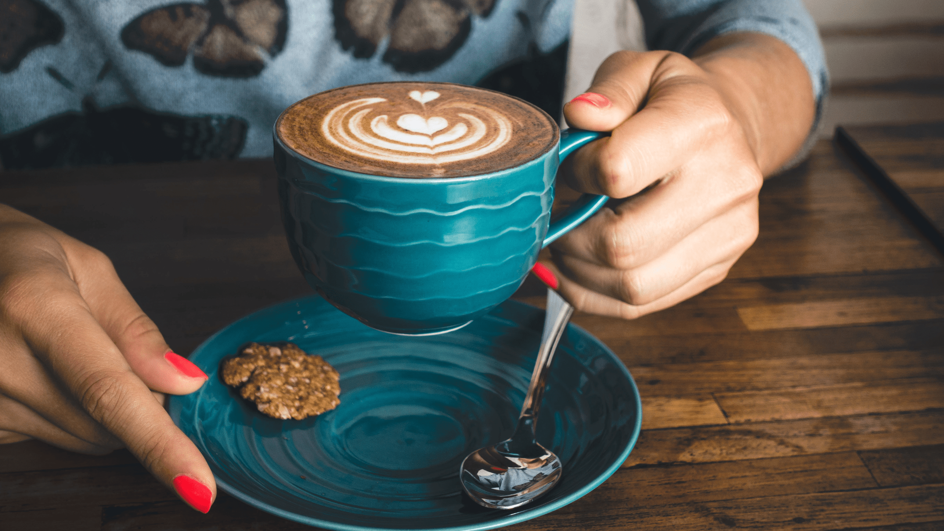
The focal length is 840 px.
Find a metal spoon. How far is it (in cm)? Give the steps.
Location: (521, 451)
Endpoints: (497, 508), (564, 301)
Size in pixels = sqrt((564 - 497)^2 + (508 - 301)^2) = 218 px
Real size ≈ 7.6 cm
Depth = focal length * real size / size in pixels = 840 * 7.6 / 218 = 29.3 cm
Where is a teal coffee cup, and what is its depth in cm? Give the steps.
Location: (418, 218)
Endpoints: (280, 196), (596, 210)
Size in pixels = sqrt((596 - 280)^2 + (210 - 196)^2) = 316 px
Real size ≈ 10.4 cm
Depth = focal length * real size / size in pixels = 840 * 10.4 / 316 = 27.6 cm
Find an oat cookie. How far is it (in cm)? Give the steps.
Location: (283, 380)
Endpoints: (223, 364), (338, 394)
Size in pixels = sqrt((338 - 223)^2 + (394 - 364)^2) = 119 px
Real size ≈ 4.6 cm
Depth = focal length * real size / size in pixels = 840 * 4.6 / 119 = 32.5 cm
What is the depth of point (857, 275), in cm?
43.3
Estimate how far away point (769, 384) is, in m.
0.357
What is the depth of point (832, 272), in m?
0.436
